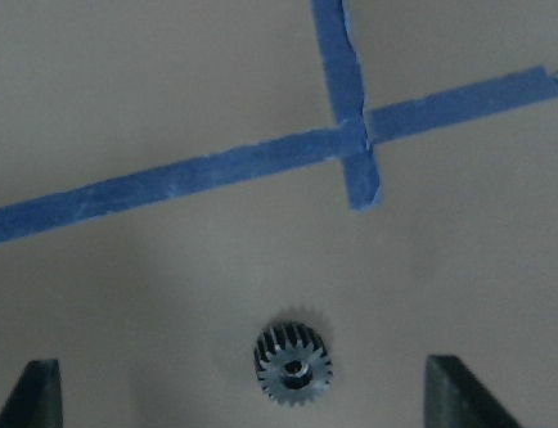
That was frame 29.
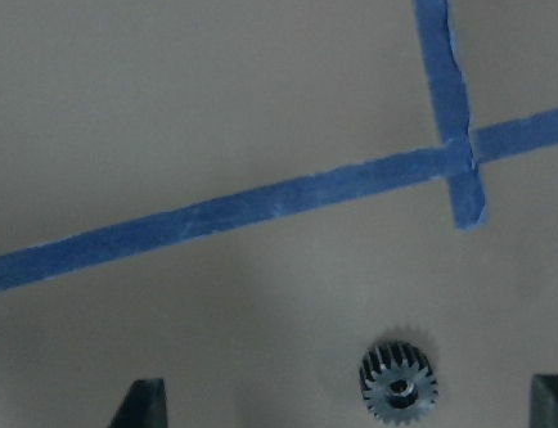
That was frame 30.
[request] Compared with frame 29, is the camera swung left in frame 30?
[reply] Yes
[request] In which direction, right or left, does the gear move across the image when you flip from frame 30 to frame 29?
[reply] Left
